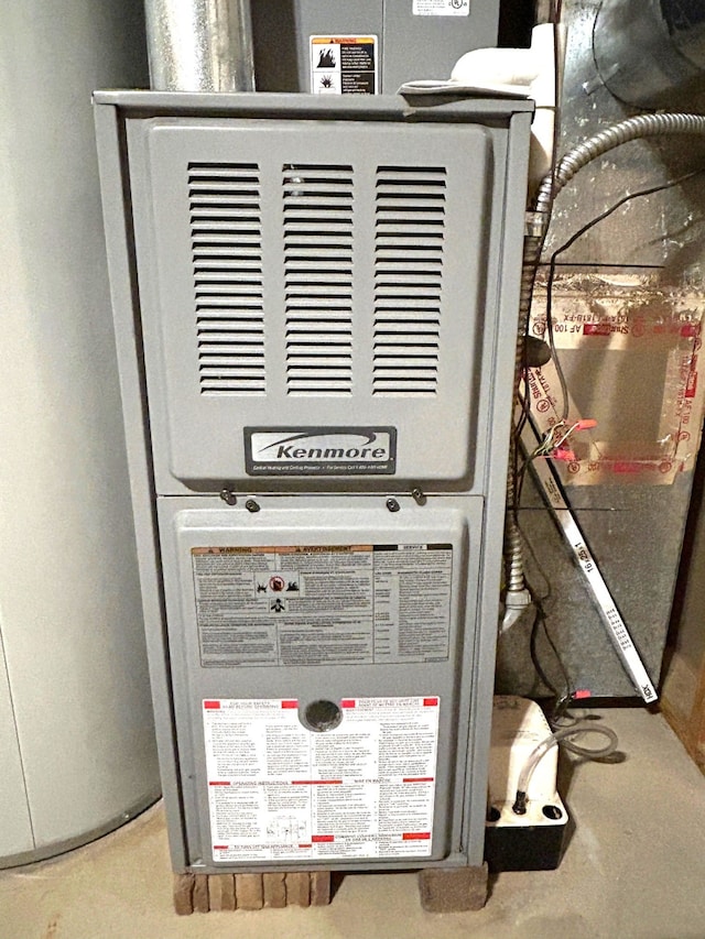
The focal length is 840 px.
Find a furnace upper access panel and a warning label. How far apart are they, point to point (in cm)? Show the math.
Furnace upper access panel: at (318, 294), depth ≈ 93.7 cm
Warning label: at (323, 606), depth ≈ 105.2 cm
Gap across the image ≈ 36.6 cm
Depth gap = 105.2 − 93.7 = 11.5 cm
Total distance = √(gap across the image² + depth gap²) = √(36.6² + 11.5²) = 38.4 cm
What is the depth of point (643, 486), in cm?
149.5
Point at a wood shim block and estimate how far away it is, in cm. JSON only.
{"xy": [453, 888], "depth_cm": 121.2}
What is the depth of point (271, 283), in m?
0.929
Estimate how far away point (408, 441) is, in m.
0.979
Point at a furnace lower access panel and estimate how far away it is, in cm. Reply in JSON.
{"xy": [321, 675], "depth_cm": 108.6}
